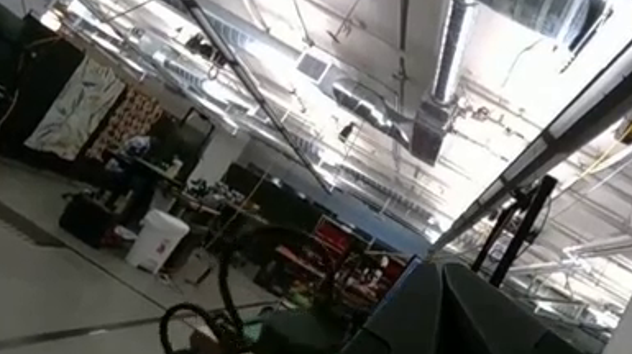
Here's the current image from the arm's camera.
Input: For my depth test, please say which of the ceiling at (381, 41) and the point at (274, 100) is the farther object.
Output: The point at (274, 100).
Input: The point at (455, 304) or the point at (220, 190): which one is nearer the camera?
Output: The point at (455, 304).
Input: From where this photo was taken, how far away is the point at (266, 59)? Answer in metres.
Output: 5.25 m.
Input: the depth at the point at (455, 192)? Answer in metres.
Output: 5.00 m.
Input: What distance separates the point at (114, 194) from the ceiling at (381, 41)? Answer in metres.
Output: 3.02 m.
Input: What is the distance between the point at (220, 190) and the point at (401, 145), measured point to point? Answer in metres.
Output: 1.81 m.
Input: Let me know the depth of the point at (401, 145). Answer in metres.
Output: 5.15 m.
